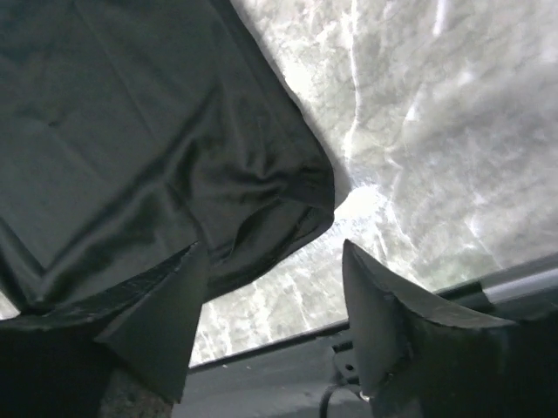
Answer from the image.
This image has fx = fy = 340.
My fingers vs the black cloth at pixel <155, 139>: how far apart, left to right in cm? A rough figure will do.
Left 9 cm.
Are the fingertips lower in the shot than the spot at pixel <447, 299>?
No.
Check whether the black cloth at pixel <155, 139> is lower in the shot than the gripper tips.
No.
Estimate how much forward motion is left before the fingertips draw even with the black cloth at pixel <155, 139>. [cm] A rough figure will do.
12 cm.
